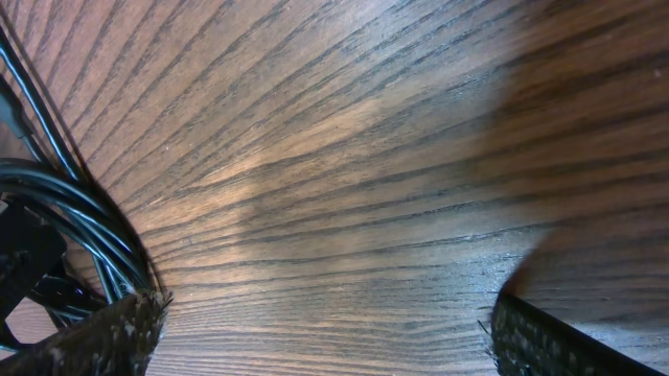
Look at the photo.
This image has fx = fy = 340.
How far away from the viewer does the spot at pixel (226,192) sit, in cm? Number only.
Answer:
12.4
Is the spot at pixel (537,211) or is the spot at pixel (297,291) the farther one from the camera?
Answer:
spot at pixel (297,291)
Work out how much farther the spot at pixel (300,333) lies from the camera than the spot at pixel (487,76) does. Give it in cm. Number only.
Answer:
6.9
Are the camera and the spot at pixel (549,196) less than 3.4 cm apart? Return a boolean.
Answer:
False
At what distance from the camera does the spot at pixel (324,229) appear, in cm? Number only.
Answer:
11.2
